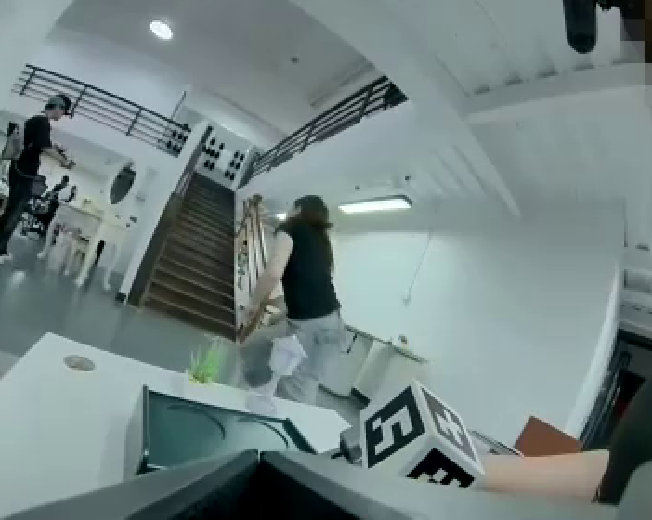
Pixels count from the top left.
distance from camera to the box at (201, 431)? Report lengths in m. 0.26 m
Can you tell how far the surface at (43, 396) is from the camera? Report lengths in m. 0.22 m
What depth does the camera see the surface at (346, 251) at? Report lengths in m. 4.40 m
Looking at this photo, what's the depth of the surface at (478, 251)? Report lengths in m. 2.88 m
